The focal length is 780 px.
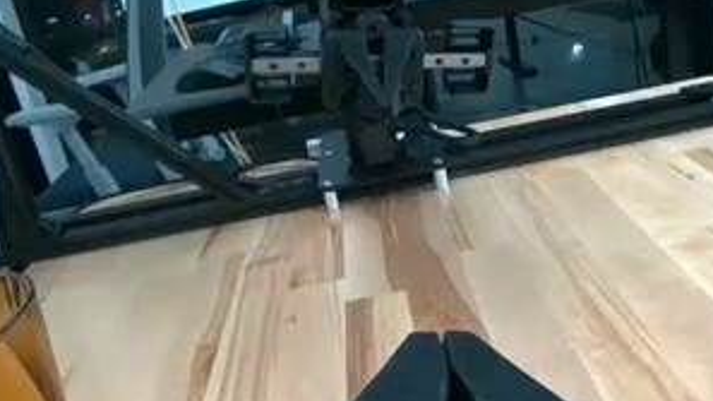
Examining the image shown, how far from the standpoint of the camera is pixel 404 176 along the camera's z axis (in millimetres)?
770

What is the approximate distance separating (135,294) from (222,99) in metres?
0.54

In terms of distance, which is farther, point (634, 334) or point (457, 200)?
point (457, 200)

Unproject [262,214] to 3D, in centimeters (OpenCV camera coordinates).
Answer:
(-9.3, 1.5, 78.6)

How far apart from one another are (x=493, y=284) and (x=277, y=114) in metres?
0.69

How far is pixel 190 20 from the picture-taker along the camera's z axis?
352.3 cm

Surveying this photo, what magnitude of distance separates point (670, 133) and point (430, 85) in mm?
291

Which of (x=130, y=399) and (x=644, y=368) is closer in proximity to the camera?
(x=644, y=368)

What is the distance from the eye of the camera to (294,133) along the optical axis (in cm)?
118.2

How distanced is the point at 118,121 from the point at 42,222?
0.459 ft

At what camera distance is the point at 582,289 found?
0.51 m

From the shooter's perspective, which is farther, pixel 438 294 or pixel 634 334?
pixel 438 294

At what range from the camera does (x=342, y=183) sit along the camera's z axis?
76.7 centimetres

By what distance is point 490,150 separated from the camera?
0.79 metres

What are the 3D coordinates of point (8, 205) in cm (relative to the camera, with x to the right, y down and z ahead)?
(-34.4, 0.5, 77.8)

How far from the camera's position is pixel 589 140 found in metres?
0.78

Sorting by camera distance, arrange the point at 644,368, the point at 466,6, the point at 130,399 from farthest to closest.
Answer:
the point at 466,6, the point at 130,399, the point at 644,368

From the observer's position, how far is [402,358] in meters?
0.09

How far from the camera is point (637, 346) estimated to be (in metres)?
0.43

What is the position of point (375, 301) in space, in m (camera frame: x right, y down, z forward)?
(0.014, 0.072, 0.553)

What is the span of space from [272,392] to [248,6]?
10.614 feet

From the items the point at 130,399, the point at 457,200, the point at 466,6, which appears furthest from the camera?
the point at 466,6

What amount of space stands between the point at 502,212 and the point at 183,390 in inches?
12.23
